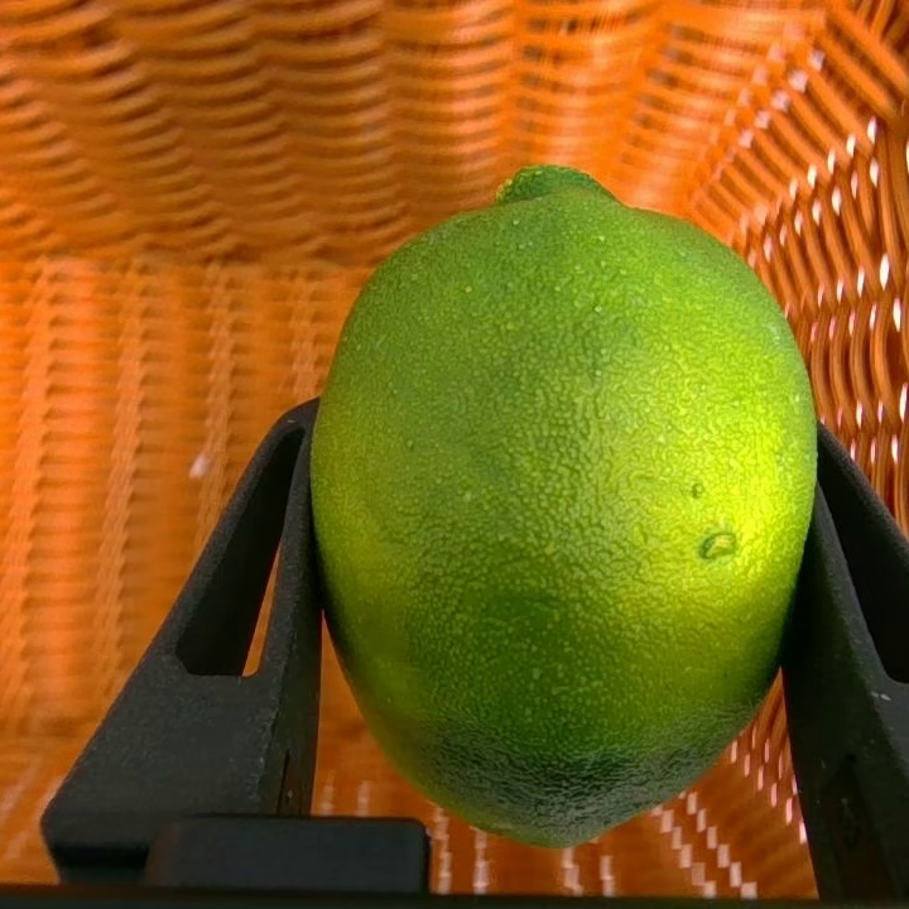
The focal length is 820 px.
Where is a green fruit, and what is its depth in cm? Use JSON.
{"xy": [568, 437], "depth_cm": 8.6}
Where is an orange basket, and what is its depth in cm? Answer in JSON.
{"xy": [30, 212], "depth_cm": 19.5}
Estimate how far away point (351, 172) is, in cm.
18.4
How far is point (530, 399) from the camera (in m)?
0.087
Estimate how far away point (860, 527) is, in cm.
10.8
